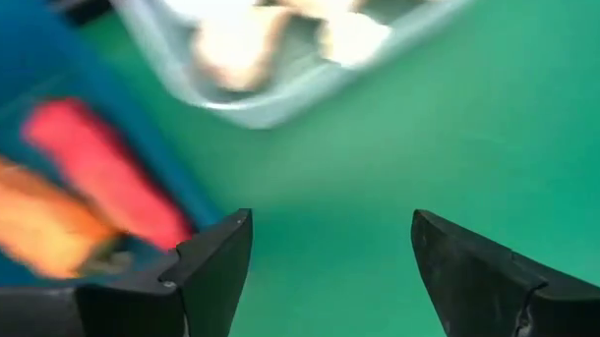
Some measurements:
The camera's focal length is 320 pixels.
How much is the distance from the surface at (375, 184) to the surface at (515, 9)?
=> 160 mm.
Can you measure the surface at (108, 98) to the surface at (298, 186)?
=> 138 mm.
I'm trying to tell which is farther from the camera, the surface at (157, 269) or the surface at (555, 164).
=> The surface at (555, 164).
